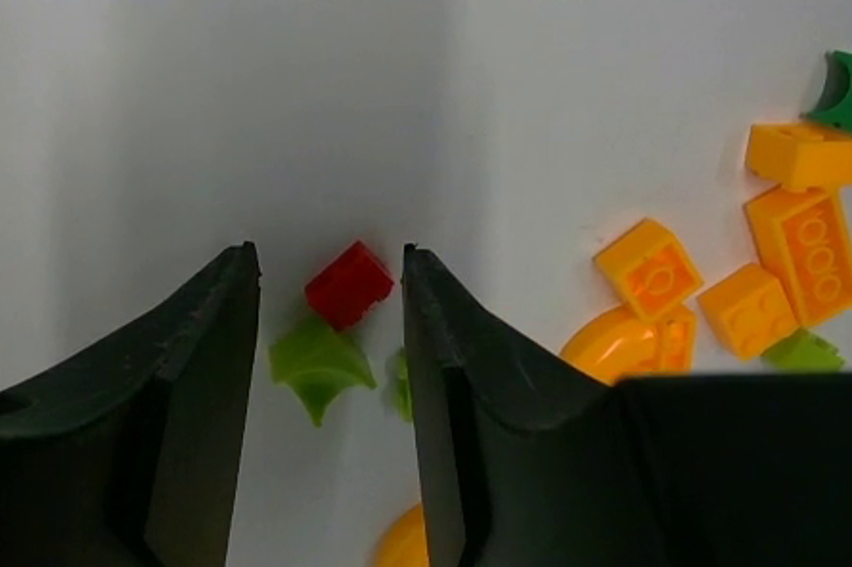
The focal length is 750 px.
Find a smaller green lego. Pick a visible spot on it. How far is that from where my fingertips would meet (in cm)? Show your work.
Where the fingertips would meet: pixel (327, 267), depth ~ 14.9 cm
Smaller green lego: pixel (318, 362), depth ~ 15.2 cm
Forward = object depth - fingertip depth = 15.2 - 14.9 = 0.3 cm
Right of the fingertips ~ -0.2 cm
Down from the fingertips ~ 2.0 cm
Straight-line distance = sqrt(forward**2 + right**2 + down**2) = sqrt(0.3**2 + (-0.2)**2 + 2.0**2) = 2.0 cm
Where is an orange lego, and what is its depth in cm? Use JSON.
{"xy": [803, 240], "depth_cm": 16.4}
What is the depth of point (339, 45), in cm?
14.4
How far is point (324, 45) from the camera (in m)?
0.144
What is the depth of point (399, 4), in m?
0.144
